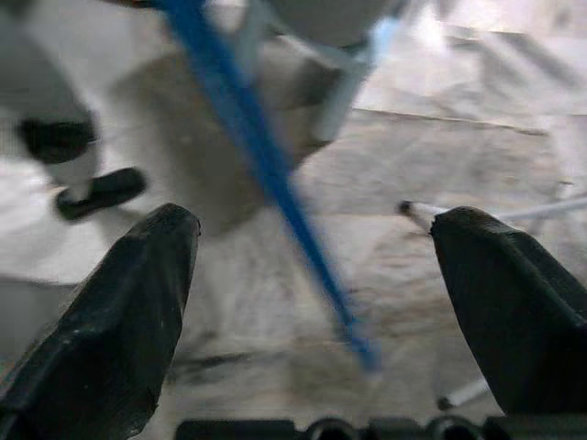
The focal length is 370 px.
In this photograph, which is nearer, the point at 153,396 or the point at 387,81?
the point at 153,396

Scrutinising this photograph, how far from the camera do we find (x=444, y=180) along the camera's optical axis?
1.011 m

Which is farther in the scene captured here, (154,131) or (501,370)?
(154,131)

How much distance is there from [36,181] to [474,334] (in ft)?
2.969

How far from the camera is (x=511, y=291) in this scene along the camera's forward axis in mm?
69

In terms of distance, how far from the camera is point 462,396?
858mm

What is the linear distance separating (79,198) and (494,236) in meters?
0.795

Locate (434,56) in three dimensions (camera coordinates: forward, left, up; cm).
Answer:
(110.2, -41.8, 47.2)

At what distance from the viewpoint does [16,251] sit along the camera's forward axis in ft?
2.389

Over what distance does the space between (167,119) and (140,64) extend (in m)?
0.156

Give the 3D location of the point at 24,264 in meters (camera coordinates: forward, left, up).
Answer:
(0.727, 0.519, -0.093)

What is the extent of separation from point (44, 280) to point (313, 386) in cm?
59.3

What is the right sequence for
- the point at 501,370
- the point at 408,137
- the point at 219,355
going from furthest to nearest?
the point at 408,137
the point at 219,355
the point at 501,370

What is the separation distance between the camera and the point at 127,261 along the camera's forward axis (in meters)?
0.067

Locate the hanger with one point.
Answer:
(266,173)

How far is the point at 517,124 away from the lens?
112.6 cm

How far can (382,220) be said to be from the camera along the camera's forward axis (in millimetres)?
941

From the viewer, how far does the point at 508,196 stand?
1.051 metres
